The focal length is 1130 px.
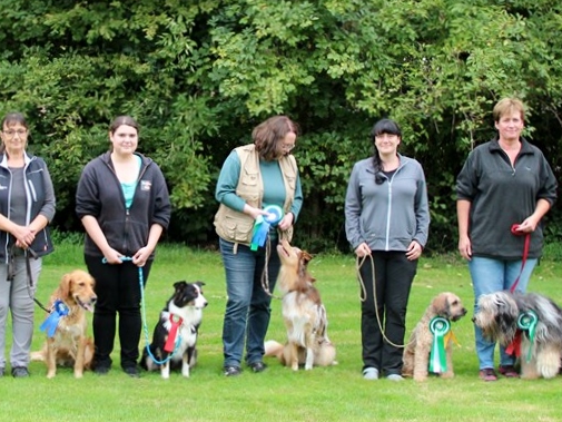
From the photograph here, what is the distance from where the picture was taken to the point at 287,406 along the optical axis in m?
6.41

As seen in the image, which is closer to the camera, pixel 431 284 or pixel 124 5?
pixel 431 284

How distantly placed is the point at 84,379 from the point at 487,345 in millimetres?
2640

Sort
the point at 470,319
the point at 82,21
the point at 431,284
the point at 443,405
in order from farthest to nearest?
the point at 82,21 > the point at 431,284 > the point at 470,319 > the point at 443,405

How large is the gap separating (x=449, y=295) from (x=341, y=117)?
28.7 feet

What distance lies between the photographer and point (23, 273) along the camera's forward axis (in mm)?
7081

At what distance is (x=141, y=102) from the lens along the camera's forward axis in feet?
52.0

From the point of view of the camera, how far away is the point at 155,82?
15955mm

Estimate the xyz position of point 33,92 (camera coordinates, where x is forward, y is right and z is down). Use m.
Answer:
(15.49, -3.44, -1.65)

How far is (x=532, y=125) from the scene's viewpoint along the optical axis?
55.6ft

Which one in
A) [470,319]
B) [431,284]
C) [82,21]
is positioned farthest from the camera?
[82,21]

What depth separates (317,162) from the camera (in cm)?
1605

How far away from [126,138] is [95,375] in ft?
5.14

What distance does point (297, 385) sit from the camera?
23.3 feet

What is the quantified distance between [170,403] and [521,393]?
7.03ft

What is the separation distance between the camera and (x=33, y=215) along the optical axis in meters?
7.06

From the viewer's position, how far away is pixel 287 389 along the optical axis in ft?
22.9

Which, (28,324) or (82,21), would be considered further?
(82,21)

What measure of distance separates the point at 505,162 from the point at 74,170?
9.16 meters

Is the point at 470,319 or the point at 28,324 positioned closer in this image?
the point at 28,324

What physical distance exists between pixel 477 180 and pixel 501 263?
1.83ft

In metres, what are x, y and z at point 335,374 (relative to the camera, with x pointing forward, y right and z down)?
(7.56, 0.36, 1.08)

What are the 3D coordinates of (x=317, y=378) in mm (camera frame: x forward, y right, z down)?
(7417, 236, 1087)
